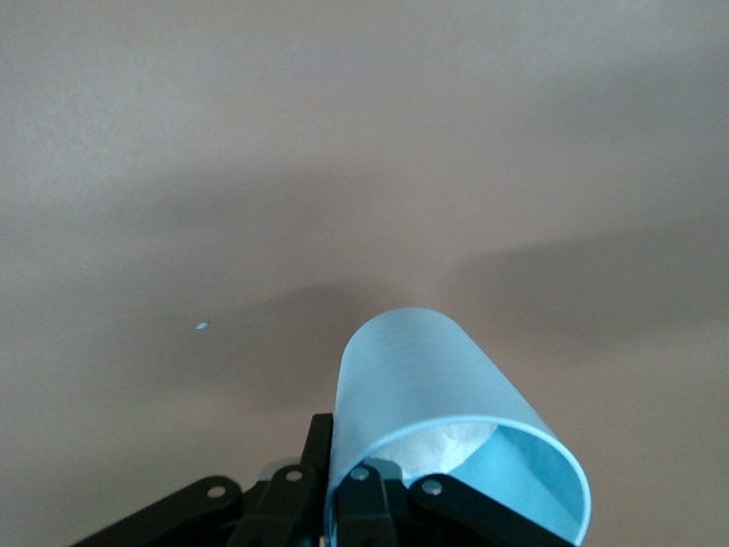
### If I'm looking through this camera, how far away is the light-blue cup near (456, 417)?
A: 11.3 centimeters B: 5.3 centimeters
A

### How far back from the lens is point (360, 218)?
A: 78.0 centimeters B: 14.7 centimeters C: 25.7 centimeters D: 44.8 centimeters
C

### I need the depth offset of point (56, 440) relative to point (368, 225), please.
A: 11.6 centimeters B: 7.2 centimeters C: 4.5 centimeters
B

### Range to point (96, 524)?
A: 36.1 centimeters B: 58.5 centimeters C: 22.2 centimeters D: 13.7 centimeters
A

